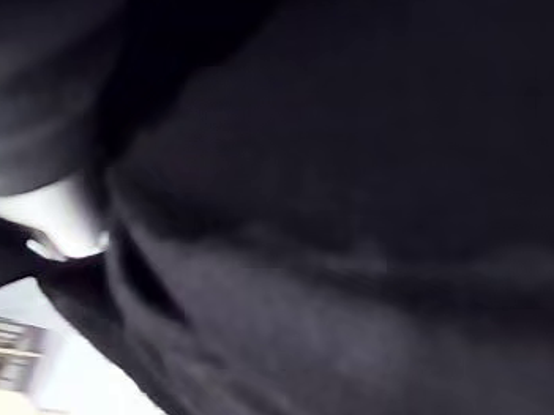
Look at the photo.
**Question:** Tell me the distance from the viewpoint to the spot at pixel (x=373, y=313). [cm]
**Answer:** 8.8 centimetres or so.

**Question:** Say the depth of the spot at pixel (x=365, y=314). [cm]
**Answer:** Its depth is about 8.9 centimetres.

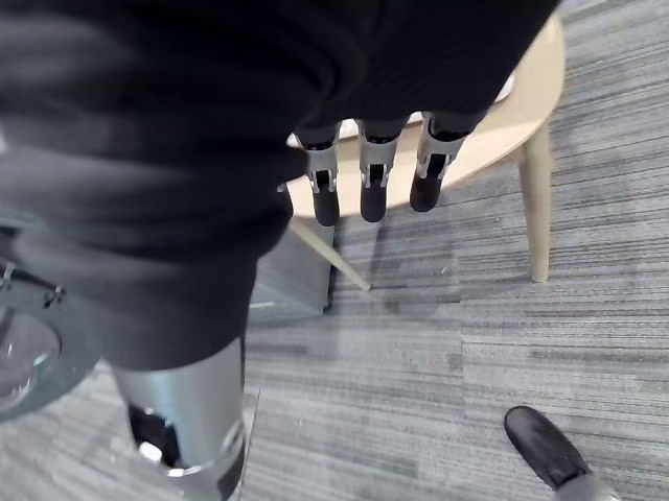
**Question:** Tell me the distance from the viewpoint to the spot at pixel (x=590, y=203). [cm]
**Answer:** 62.7 centimetres or so.

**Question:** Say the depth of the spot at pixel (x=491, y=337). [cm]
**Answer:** Its depth is about 63.7 centimetres.

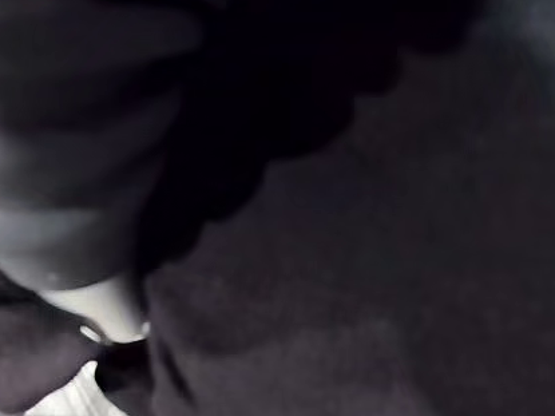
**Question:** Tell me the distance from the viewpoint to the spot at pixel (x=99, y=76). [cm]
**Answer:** 6.7 centimetres or so.

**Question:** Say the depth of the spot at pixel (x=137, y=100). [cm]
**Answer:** Its depth is about 7.4 centimetres.

